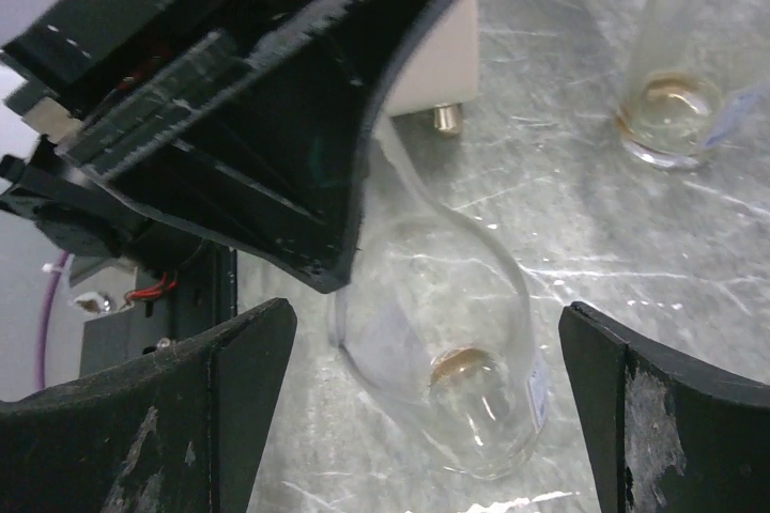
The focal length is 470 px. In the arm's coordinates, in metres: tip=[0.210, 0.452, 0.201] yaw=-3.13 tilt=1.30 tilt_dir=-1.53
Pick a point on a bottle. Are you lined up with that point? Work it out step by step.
Bottle: at (477, 373)
Where the gripper would land, going straight down: (464, 393)
Gap right in the image ≈ 0.009 m
Gap up in the image ≈ 0.013 m
Image right, in the arm's axes = (cos(yaw), sin(yaw)) = (cos(-3.13), sin(-3.13)) = (-1.000, -0.012)
Image up, in the arm's axes = (-sin(yaw), cos(yaw)) = (0.012, -1.000)
Move = gap right * image right + gap up * image up = 0.009 * (-1.000, -0.012) + 0.013 * (0.012, -1.000) = (-0.009, -0.013) m
Goal = tip + move = (0.210, 0.452) + (-0.009, -0.013) = (0.201, 0.439) m
Distance to move = sqrt((-0.009)^2 + (-0.013)^2) = 0.016 m
Lined up (within 0.02 m)? 0.016 < 0.02, so yes
